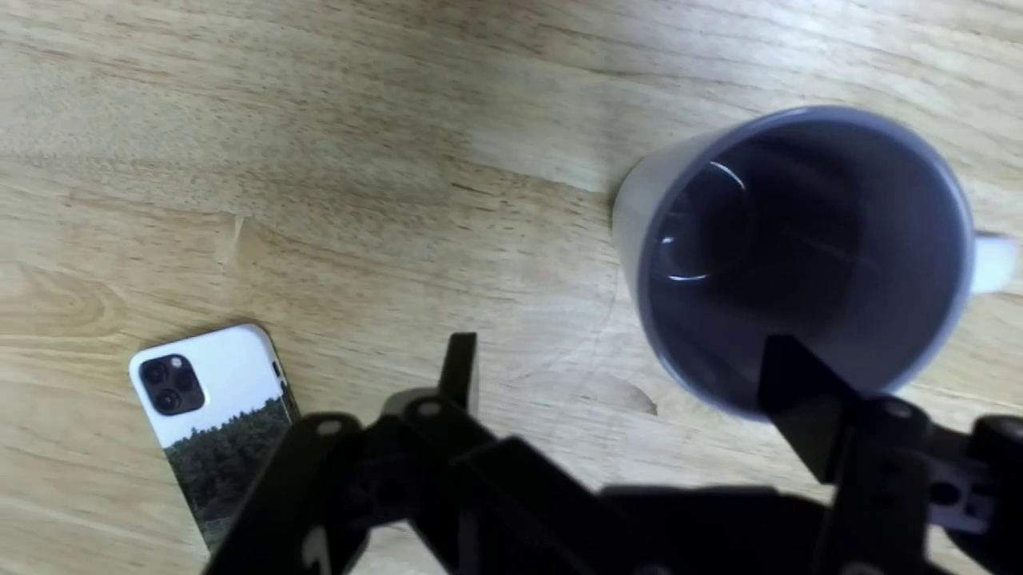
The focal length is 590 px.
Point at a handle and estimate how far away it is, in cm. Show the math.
Pixel: (996, 248)
Endpoints: (992, 291), (996, 234)
Size in the image = √((996 - 992)² + (291 - 234)²) = 57 px
Physical size ≈ 2.7 cm
Distance from the camera = focal length × physical size / size in the image = 590 × 2.7 / 57 = 27.9 cm
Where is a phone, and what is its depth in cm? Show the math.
Pixel: (208, 378)
Endpoints: (166, 454), (292, 399)
Size in the image = √((292 - 166)² + (454 - 399)²) = 137 px
Physical size ≈ 7.5 cm
Distance from the camera = focal length × physical size / size in the image = 590 × 7.5 / 137 = 32.3 cm
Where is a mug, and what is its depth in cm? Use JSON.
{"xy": [794, 232], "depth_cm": 23.4}
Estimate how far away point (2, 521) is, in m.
0.337
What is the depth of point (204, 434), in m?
0.305
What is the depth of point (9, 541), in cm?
34.1
